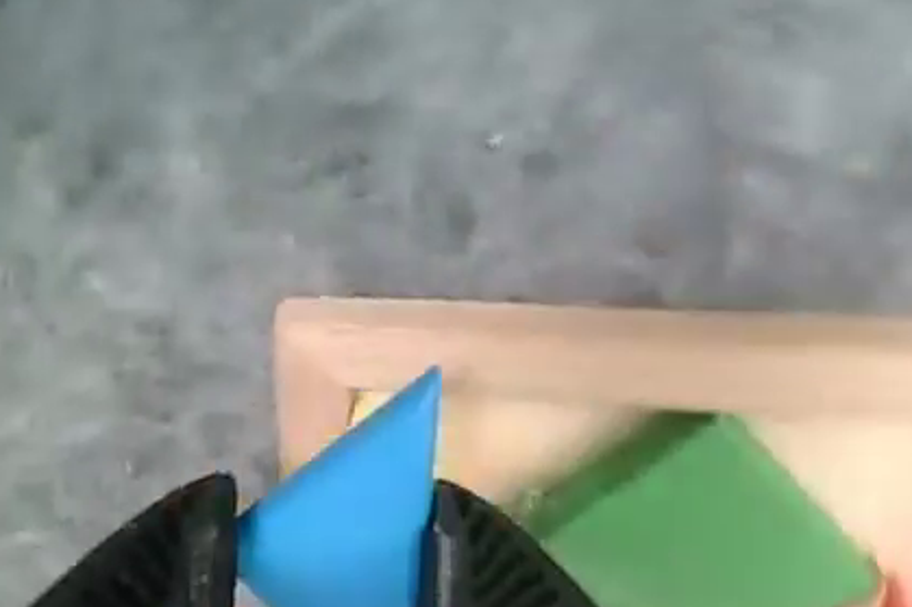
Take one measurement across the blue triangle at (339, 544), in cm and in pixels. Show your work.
Real size ≈ 2.2 cm
Edges: (239, 536), (421, 552)
Size in pixels = sqrt((421 - 239)^2 + (552 - 536)^2) = 183 px
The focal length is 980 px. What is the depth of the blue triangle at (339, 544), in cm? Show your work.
Distance = focal length * real size / size in pixels = 980 * 2.2 / 183 = 11.8 cm
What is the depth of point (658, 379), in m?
0.131
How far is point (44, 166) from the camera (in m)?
0.132
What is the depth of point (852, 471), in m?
0.139
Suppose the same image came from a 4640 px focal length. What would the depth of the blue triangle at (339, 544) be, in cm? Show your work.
Distance = focal length * real size / size in pixels = 4640 * 2.2 / 183 = 55.8 cm
